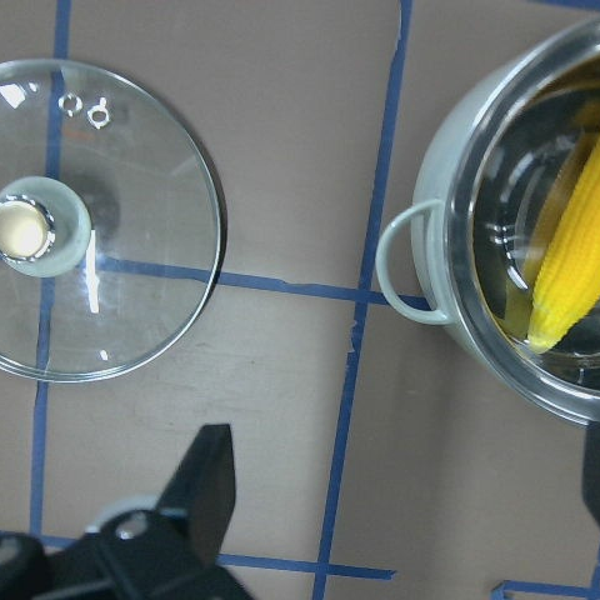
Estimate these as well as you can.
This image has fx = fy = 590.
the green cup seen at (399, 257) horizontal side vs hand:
Not in frame
